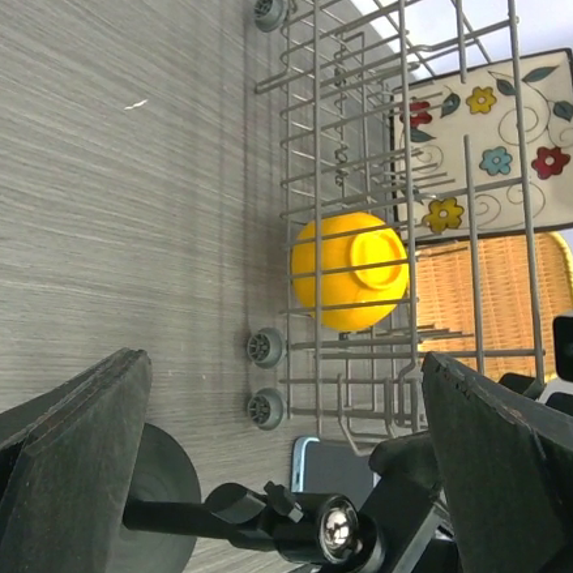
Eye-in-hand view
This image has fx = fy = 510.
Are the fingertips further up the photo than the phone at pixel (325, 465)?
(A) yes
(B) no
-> A
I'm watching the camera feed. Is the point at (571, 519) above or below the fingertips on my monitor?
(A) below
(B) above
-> A
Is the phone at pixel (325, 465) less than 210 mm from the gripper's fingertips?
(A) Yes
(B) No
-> B
